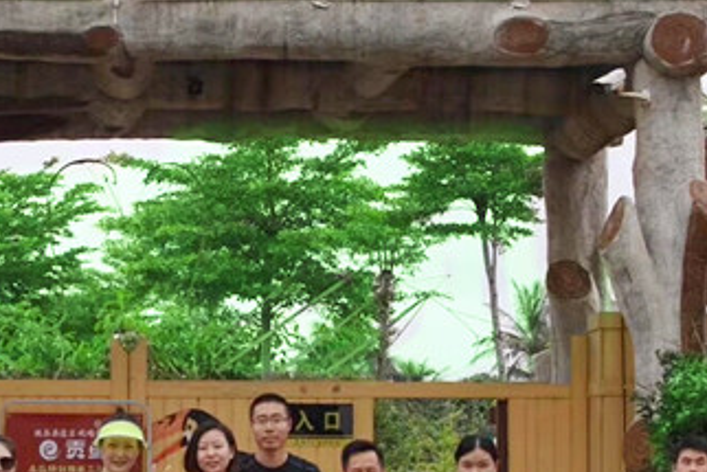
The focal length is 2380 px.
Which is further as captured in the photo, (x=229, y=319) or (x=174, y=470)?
(x=229, y=319)

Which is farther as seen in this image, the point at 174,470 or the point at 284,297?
the point at 284,297

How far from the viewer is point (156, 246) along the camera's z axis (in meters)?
34.7

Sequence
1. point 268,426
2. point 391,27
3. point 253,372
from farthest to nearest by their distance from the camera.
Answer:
point 253,372, point 391,27, point 268,426

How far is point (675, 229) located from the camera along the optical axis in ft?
41.0

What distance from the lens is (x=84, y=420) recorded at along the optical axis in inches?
517

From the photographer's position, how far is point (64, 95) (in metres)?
13.4

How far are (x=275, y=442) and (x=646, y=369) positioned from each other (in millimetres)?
3046

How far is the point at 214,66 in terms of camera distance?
44.2 ft

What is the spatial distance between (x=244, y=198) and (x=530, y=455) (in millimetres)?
21080

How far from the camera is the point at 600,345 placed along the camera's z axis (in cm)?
1367

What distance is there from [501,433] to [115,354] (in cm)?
228

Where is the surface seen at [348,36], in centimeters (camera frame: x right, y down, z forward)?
(-3, -103, 1233)

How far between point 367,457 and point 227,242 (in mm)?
24848

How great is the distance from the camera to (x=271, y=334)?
34.0 meters

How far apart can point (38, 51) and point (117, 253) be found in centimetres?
2293

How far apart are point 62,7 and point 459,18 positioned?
2038 mm

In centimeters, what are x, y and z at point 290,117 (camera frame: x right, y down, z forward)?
(-36, -69, 1388)

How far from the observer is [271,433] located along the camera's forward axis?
1002 centimetres

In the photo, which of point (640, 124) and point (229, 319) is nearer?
point (640, 124)

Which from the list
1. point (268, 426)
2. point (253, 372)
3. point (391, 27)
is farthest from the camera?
point (253, 372)

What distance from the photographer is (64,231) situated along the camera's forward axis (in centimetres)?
3559

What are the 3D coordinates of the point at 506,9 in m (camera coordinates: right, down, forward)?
(0.78, -1.16, 12.37)
